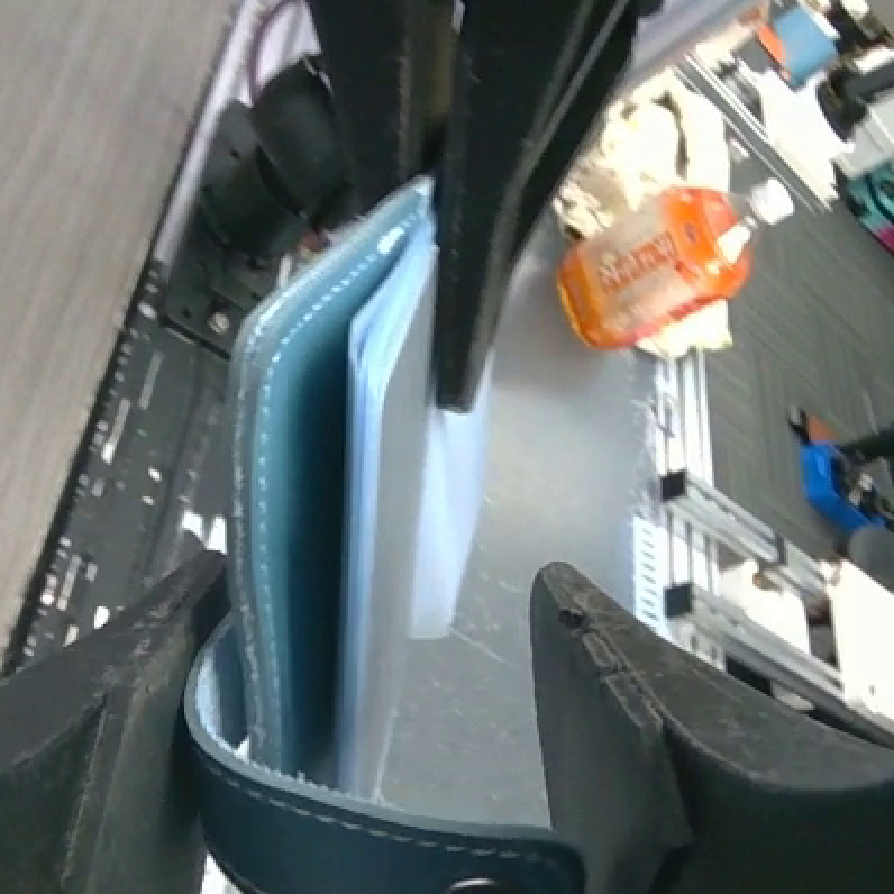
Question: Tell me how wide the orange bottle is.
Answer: 102mm

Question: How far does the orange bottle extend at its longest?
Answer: 205mm

